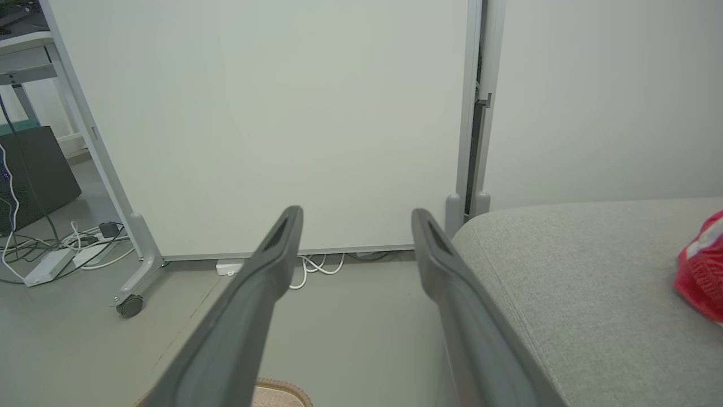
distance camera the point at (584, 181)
72.6cm
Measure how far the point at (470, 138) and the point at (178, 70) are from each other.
73.1cm
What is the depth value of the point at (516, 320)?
28.1cm
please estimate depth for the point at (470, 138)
69.4cm
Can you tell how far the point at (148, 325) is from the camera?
74.0cm
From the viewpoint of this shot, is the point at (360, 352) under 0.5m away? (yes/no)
no
